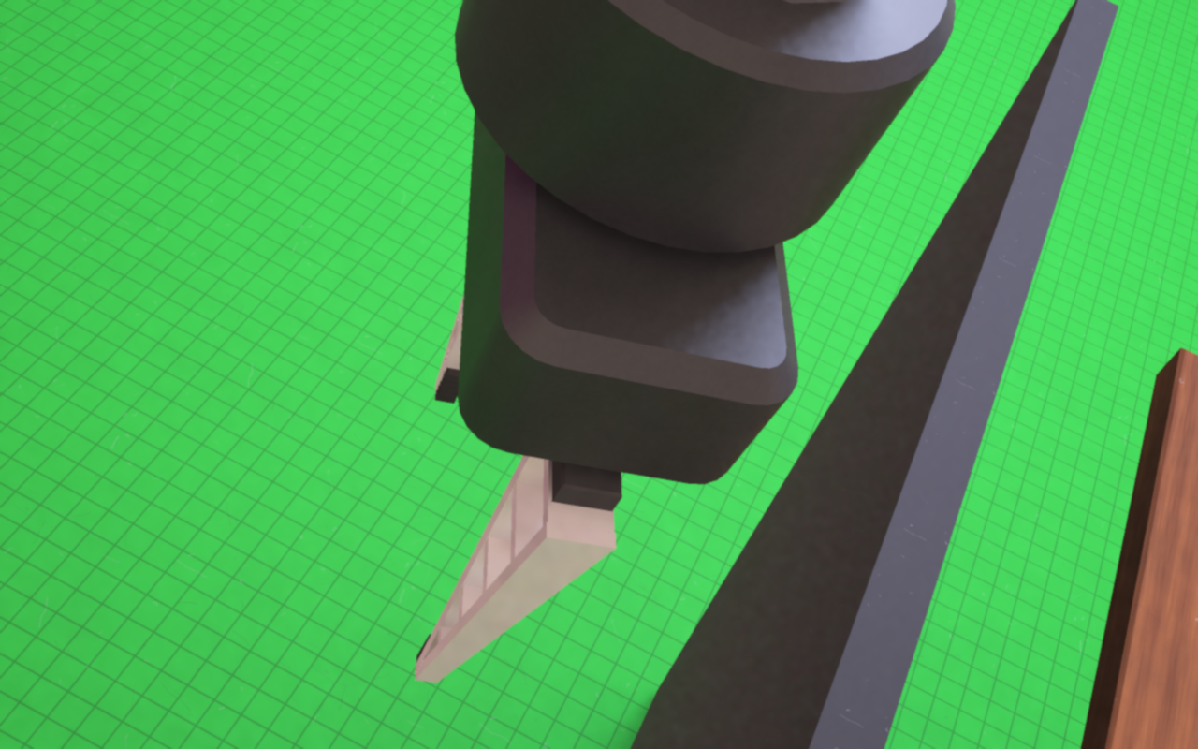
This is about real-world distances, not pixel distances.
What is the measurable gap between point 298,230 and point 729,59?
1423 millimetres

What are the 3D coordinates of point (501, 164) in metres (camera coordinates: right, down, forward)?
(-0.016, -0.035, 0.221)

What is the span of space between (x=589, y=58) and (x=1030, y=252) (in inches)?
15.03

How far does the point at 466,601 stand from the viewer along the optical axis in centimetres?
28.6

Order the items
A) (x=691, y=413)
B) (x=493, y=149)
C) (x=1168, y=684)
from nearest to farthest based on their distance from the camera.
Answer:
(x=691, y=413) → (x=493, y=149) → (x=1168, y=684)

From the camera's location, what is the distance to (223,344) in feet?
4.67

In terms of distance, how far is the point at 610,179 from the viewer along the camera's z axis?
0.20 m

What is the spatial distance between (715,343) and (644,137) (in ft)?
0.11

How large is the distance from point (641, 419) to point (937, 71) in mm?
1964

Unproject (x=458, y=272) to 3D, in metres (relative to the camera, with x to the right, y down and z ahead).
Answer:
(-0.166, -0.120, 1.565)

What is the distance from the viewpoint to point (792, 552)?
2.238 ft

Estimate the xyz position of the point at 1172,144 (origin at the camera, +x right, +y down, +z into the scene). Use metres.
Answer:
(0.894, -0.358, 2.068)

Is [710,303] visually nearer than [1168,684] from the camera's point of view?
Yes

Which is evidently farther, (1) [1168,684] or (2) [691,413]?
(1) [1168,684]

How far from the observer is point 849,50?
7.36 inches

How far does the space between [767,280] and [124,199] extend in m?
1.43

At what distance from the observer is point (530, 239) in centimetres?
20.5

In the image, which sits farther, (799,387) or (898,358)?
(799,387)

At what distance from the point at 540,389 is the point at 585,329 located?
1.2 cm

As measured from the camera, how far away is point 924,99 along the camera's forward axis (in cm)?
199.1

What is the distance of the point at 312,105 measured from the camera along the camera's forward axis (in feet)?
5.52

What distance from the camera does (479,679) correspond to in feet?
4.12

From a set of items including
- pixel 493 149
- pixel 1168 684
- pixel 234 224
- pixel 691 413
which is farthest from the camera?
pixel 234 224
